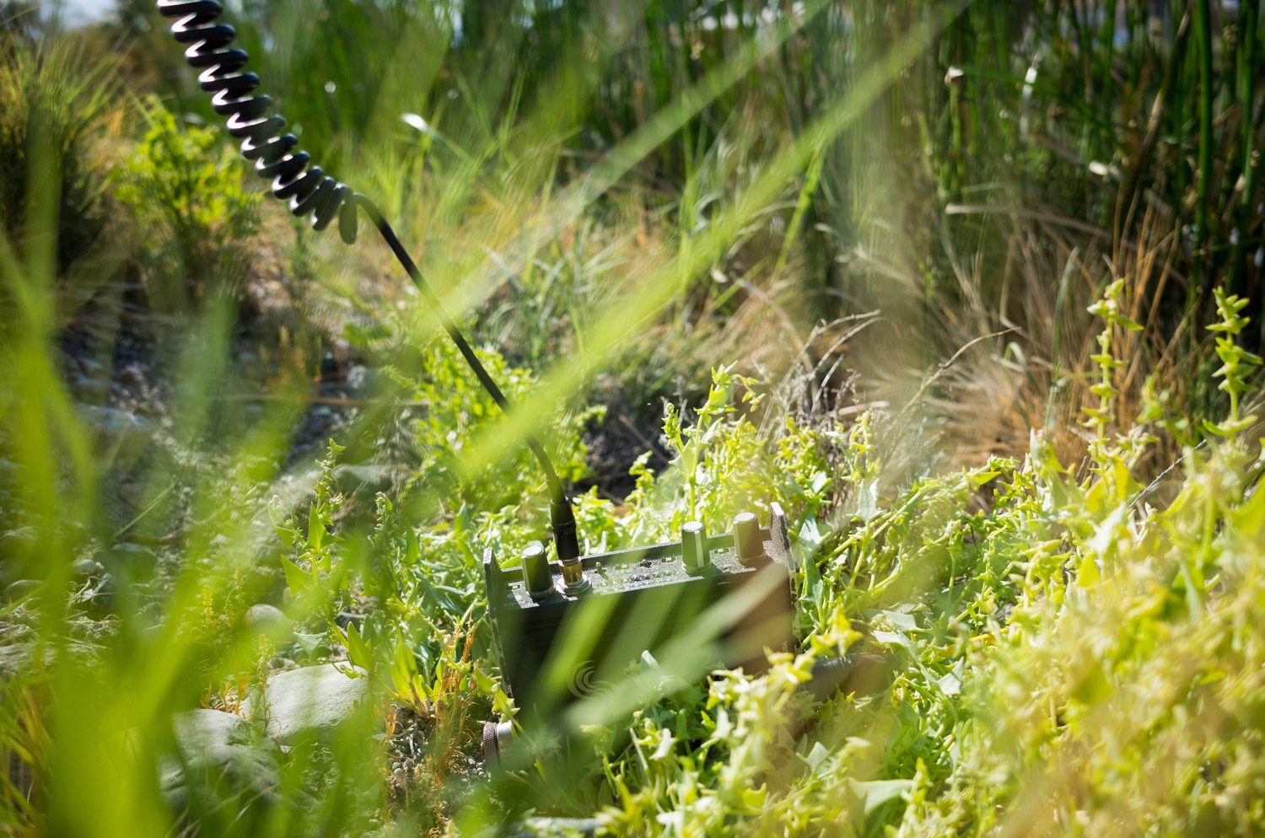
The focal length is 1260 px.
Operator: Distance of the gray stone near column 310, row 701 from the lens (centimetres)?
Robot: I'd estimate 87.3 cm.
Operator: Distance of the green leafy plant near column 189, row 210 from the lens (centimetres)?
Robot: I'd estimate 152.3 cm.
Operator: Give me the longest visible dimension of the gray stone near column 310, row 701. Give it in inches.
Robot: I'd guess 3.5 in.
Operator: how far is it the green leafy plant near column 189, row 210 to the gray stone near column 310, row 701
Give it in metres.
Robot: Estimated: 0.850 m.
